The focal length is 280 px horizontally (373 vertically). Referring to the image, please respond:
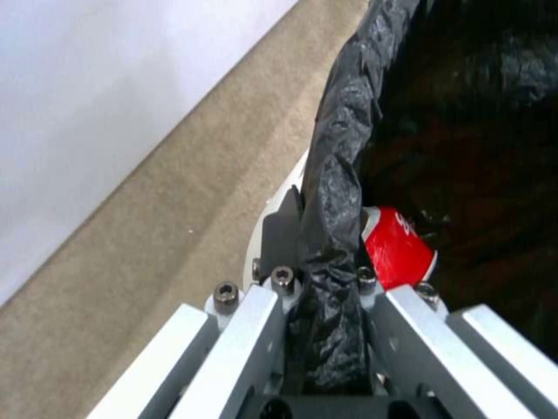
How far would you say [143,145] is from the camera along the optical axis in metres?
0.460

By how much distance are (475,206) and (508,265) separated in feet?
0.133

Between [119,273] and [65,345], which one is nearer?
[65,345]

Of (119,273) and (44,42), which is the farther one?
(119,273)

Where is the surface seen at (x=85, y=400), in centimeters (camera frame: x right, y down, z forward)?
(-24.0, 17.8, 34.9)

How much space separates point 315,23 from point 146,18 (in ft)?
1.827

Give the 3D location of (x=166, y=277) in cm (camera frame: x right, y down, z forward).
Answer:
(-16.9, 7.8, 42.7)

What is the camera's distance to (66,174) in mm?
351

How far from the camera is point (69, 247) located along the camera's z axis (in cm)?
40.8

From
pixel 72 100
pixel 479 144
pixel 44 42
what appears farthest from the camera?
pixel 72 100

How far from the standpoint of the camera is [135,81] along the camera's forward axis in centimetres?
36.5

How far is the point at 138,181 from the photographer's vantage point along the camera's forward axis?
18.57 inches

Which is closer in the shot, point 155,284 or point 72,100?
point 72,100

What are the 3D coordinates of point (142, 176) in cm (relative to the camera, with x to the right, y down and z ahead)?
(-23.0, -4.0, 47.6)

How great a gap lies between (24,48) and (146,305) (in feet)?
0.878

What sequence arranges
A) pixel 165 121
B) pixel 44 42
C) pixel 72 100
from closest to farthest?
pixel 44 42
pixel 72 100
pixel 165 121

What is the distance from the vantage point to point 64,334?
0.369 meters

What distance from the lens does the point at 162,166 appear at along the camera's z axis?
49.3cm

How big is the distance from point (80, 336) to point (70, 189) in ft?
0.478

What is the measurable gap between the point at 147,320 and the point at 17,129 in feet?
0.746

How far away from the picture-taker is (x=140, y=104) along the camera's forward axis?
15.70 inches

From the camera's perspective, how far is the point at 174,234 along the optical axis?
45.4cm

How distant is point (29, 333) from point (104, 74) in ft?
0.872
